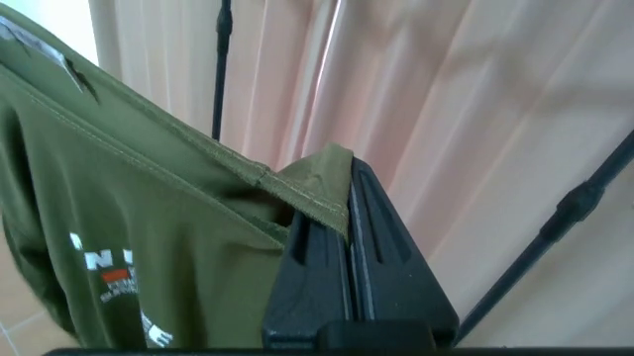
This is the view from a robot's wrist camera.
Input: From where the camera is, is the point at <461, 135> the more distant one compared to the point at <356, 104>?
Output: no
Input: Distance of the point at <497, 172> from the lens? Answer in centimeters. A rough figure will do. Just the number.
Output: 72
Input: Can you estimate how far the point at <521, 192> is from the point at <555, 54>? Answer in centimeters. A rough figure will do. Just the number.
Output: 28
Input: Could you estimate how far the point at <370, 118> is from the camera? Answer in centimeters. A rough figure will do. Just the number.
Output: 84
Input: I'd like the distance from the camera to the point at <521, 192>. Answer in centimeters. A rough figure will do. Just the number.
Output: 69
